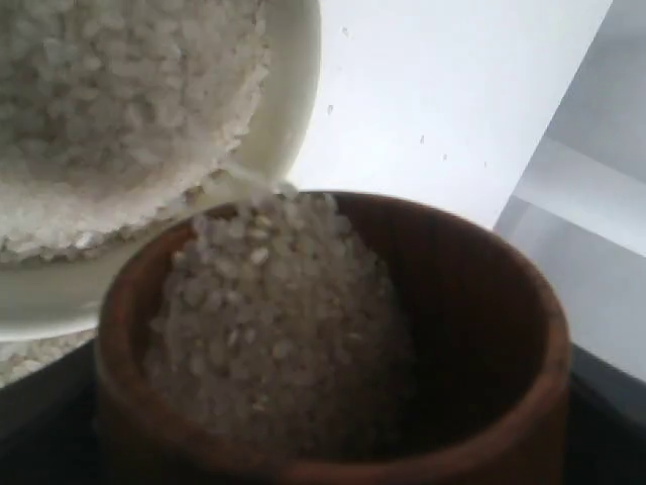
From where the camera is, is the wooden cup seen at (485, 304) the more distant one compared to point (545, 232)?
no
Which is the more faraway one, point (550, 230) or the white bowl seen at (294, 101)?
Point (550, 230) is the more distant one.
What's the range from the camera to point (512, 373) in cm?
Its depth is about 9.6 centimeters.
